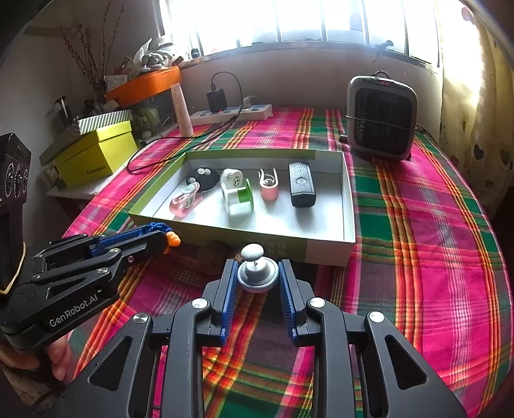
Question: Which direction word would mislead someone about where the black remote near x=300, y=179 is relative to the pink clip near x=182, y=204, right or left?
Answer: left

Question: If I'm facing the camera, should I look to my left or right of the black remote near x=300, y=179 to find the pink clip near x=182, y=204?
Answer: right

